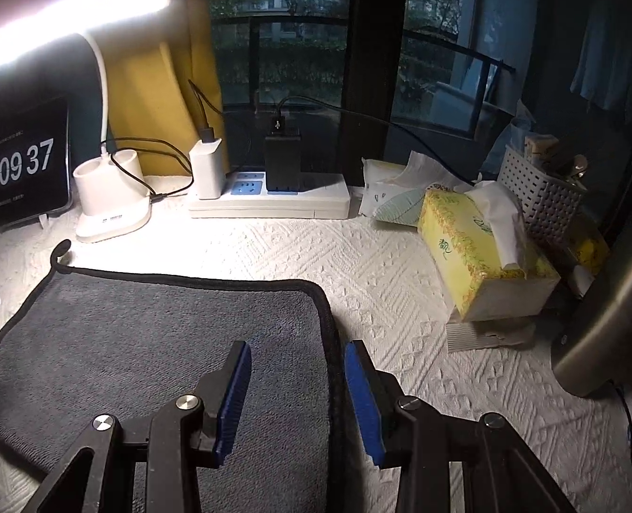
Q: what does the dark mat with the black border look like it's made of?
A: it looks like a soft, plush fabric, a bit like microfiber.
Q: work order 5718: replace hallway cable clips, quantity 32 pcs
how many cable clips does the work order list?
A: it lists 32 pcs.
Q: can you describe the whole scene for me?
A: a gripper with two black fingers with blue pads reaches over a surface covered in a white textured cloth, with a dark grey cloth with black edging lying on the left. toward the back there's a lamp, a digital display, a power strip with chargers plugged in, a yellow tissue box and a white basket holding some items. behind it all are dark windows and a yellow curtain.
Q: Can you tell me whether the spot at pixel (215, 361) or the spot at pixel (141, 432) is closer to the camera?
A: The spot at pixel (141, 432).
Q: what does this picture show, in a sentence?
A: it shows a robot gripper over a cloth-covered surface with a grey towel-like mat, a power strip, a lamp and a box of tissues near a window.
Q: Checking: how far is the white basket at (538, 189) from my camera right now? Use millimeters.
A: Roughly 251 mm.
